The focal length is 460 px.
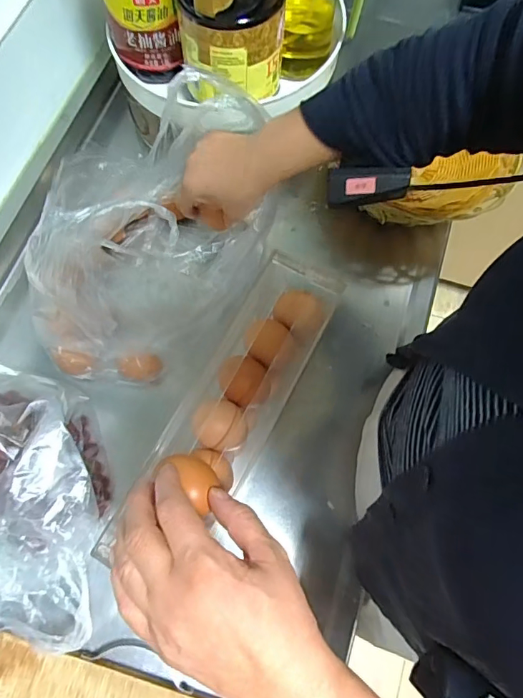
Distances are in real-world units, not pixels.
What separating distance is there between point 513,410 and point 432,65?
0.274m

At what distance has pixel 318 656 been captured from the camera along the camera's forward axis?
24.9cm

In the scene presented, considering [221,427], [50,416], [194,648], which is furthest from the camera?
[50,416]

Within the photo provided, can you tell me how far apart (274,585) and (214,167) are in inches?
14.81

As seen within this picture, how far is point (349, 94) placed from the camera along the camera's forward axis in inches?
14.47

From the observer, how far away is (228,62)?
1.530 ft

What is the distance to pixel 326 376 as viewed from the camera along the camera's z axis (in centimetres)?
56.2

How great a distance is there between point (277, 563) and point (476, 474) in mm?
125

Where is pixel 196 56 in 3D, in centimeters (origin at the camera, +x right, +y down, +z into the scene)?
(-7.0, -31.2, 48.0)

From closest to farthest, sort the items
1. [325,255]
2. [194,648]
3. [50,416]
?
[194,648] → [50,416] → [325,255]

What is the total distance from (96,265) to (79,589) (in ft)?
0.987

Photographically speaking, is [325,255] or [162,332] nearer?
[162,332]

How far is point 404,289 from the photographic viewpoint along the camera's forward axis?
2.013ft

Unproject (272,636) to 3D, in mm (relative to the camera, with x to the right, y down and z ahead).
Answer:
(6, 152, 244)

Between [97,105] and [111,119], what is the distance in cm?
2.5

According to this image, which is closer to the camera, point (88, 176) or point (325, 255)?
point (88, 176)

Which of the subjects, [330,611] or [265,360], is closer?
[265,360]

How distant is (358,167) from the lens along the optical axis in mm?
397

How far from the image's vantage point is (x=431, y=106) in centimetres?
34.8

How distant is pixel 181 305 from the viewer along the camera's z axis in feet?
1.394

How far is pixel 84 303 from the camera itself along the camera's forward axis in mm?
412

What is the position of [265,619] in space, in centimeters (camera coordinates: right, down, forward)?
(0.2, 14.4, 24.5)

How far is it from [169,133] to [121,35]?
0.519 ft
